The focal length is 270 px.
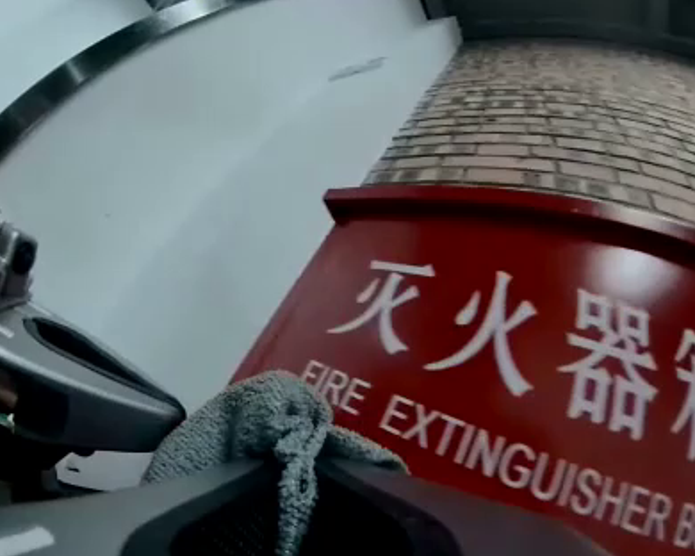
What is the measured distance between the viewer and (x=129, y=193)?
0.38m

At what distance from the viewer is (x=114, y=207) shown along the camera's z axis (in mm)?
359

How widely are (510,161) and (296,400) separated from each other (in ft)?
2.11

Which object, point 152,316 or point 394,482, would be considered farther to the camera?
point 152,316

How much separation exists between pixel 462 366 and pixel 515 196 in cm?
11.9

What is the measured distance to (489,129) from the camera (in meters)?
0.65

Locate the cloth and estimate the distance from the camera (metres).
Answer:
[273,423], 0.092 metres

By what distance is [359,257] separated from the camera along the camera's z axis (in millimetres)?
193

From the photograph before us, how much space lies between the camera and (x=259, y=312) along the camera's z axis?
46.1cm

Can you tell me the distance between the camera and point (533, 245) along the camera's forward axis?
0.496 feet

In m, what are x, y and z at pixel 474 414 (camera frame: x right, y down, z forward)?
(0.057, 0.057, 0.104)

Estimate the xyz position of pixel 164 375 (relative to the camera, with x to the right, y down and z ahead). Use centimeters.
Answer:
(-28.9, 14.8, 34.7)

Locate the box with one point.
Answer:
[574, 416]

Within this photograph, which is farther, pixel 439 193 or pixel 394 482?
pixel 439 193

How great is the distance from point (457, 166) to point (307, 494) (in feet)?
2.13

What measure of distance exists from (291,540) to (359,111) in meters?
0.88

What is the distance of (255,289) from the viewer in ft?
1.53

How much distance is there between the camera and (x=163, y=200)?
1.361ft

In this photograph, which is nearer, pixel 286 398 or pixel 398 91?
pixel 286 398
